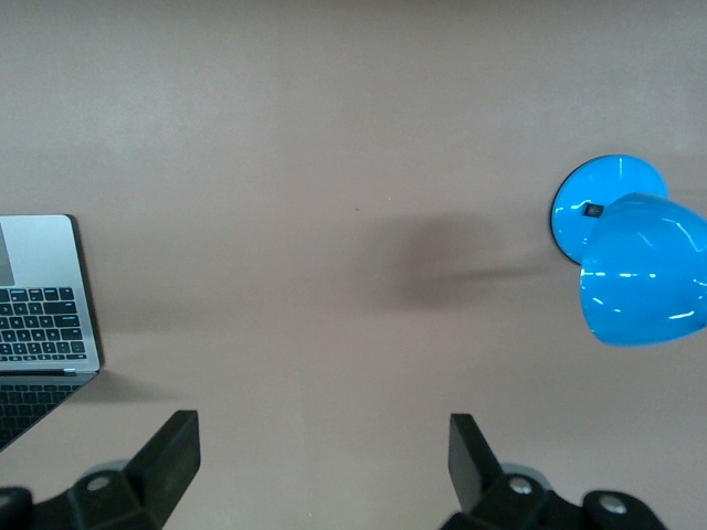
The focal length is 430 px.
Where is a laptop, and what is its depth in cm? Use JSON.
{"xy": [50, 350], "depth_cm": 56.1}
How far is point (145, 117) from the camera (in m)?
0.493
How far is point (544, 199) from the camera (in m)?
0.523
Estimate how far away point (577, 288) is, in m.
0.553
